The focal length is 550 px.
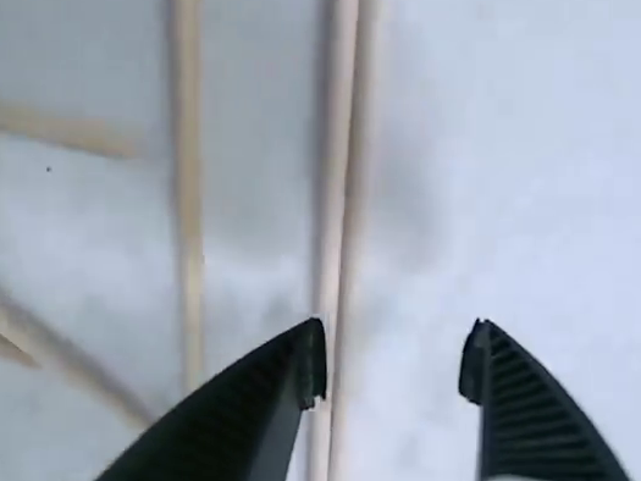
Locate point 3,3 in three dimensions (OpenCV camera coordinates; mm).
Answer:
(-72, -54, 130)

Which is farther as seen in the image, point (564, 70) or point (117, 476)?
point (564, 70)

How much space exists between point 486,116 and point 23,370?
144mm

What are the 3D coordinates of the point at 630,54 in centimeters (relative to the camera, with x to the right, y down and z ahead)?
(7.8, -4.7, 13.6)

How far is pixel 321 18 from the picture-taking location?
133mm

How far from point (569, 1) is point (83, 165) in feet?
0.414

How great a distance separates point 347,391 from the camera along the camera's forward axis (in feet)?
0.535

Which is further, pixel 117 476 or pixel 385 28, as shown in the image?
pixel 385 28

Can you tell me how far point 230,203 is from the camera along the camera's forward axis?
5.69 inches

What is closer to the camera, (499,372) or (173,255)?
(499,372)

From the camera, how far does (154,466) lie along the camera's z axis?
8.5 centimetres

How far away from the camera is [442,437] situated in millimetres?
168

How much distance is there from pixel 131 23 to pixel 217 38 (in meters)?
0.020

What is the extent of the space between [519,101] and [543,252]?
1.66 inches

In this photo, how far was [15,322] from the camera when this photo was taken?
15.4 cm

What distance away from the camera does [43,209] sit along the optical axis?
14.5 centimetres

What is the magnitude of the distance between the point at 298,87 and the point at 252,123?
0.015 meters

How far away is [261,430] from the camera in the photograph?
0.095 m

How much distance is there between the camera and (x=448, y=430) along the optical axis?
16.7 centimetres

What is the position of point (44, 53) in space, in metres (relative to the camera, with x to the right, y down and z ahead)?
(-0.064, -0.044, 0.134)

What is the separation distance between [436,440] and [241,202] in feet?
0.310
